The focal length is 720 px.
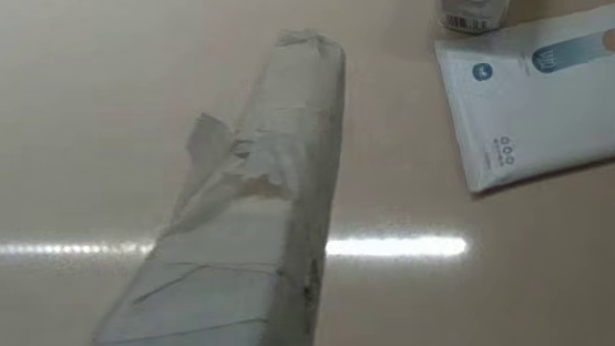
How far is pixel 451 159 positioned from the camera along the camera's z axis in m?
0.39

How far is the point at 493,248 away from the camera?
0.36 m

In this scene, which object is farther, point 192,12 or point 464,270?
point 192,12

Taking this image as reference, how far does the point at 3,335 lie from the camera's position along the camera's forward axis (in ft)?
1.39

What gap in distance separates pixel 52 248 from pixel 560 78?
296 millimetres

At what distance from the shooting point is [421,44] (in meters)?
0.42

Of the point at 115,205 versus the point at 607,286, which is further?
the point at 115,205

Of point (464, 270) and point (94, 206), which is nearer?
point (464, 270)

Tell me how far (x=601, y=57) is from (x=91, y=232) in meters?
0.30

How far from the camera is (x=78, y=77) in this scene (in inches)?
18.81

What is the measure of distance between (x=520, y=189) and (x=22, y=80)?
1.038 ft

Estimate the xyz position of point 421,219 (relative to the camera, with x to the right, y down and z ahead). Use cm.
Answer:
(6.1, 2.4, 38.1)

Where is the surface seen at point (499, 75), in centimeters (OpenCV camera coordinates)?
(10.7, -5.4, 39.3)

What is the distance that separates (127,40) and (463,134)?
0.740 feet

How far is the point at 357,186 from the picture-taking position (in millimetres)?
399

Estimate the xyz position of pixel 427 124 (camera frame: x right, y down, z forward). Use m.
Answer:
(0.067, -0.027, 0.400)

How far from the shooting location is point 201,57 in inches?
18.10

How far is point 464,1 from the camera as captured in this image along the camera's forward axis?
38.4 cm

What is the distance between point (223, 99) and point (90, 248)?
4.29 inches

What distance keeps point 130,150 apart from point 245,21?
0.10m

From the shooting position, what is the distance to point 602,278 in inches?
13.51
